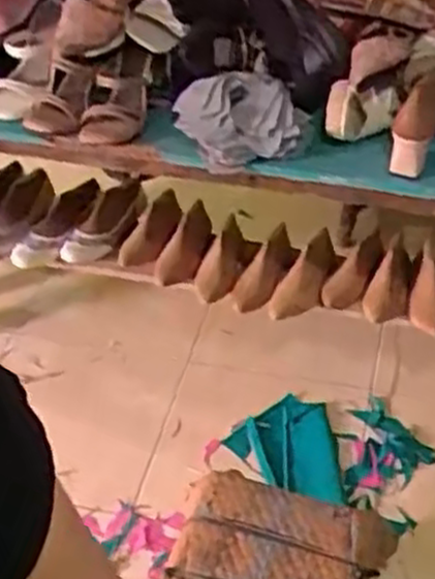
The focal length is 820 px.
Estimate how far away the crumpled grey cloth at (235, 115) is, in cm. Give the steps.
Edge pixels: (174, 123), (314, 123)
Actual span ≈ 21.2 cm
Apparent span = 314 - 174 = 140 px
Depth = focal length × actual span / apparent span = 820 × 21.2 / 140 = 124.2 cm
